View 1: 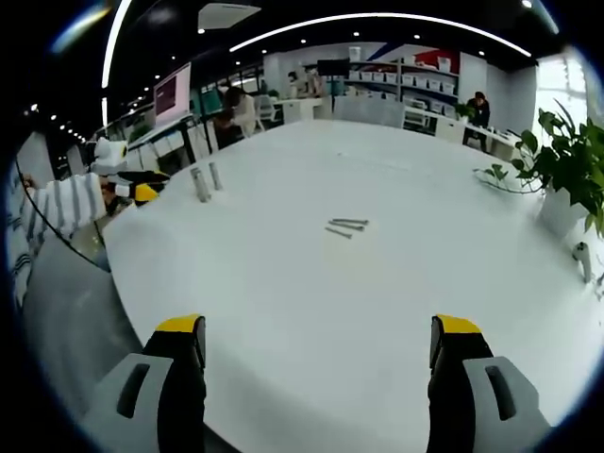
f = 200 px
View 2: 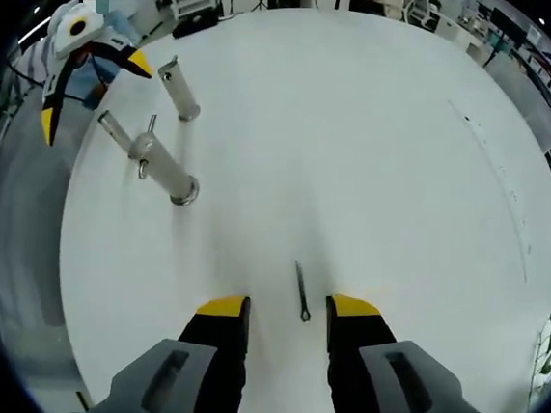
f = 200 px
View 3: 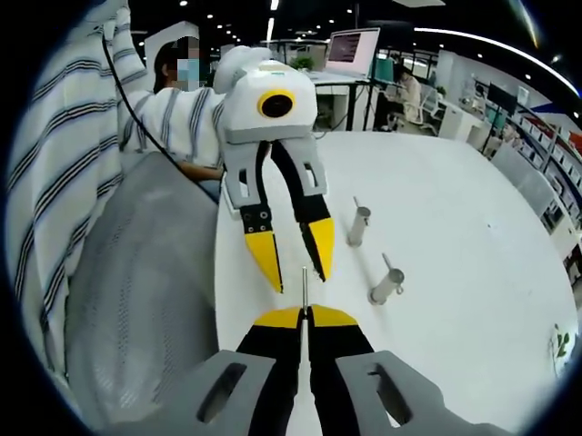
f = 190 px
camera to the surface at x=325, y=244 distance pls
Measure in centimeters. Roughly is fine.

15 cm

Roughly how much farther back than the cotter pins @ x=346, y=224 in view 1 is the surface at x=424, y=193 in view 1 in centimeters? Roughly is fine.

6 cm

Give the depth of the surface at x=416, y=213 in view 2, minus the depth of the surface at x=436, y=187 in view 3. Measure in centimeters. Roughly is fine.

-25 cm

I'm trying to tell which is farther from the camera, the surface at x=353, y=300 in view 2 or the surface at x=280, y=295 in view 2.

The surface at x=280, y=295 in view 2

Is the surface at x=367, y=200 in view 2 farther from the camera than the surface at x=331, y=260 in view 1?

No

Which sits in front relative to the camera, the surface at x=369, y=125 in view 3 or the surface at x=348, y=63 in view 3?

The surface at x=348, y=63 in view 3

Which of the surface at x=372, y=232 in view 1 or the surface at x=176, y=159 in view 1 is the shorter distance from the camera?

The surface at x=372, y=232 in view 1

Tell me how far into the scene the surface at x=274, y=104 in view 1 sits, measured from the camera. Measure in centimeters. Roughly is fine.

309 cm

